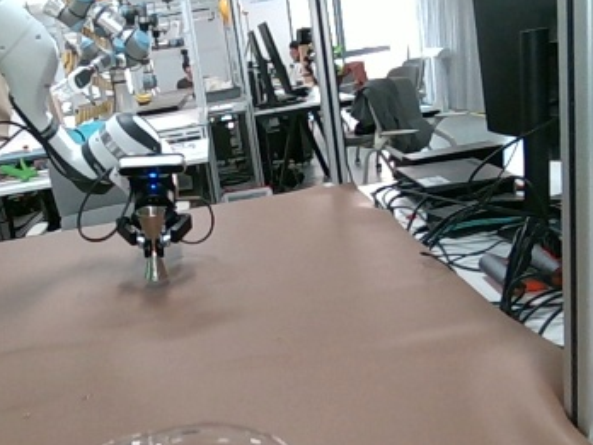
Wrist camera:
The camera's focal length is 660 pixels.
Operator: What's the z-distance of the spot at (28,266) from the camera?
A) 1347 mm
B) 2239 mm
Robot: A
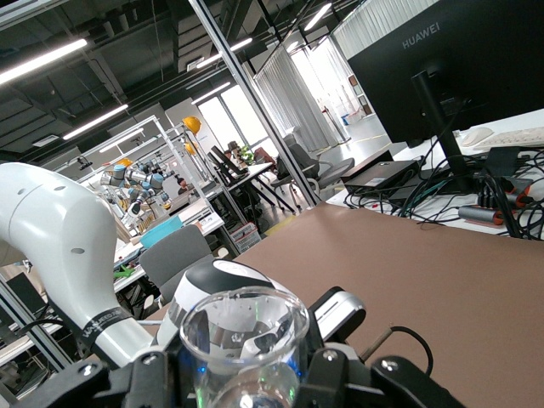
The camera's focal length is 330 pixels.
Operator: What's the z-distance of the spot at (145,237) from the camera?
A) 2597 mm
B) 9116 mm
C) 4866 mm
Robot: A
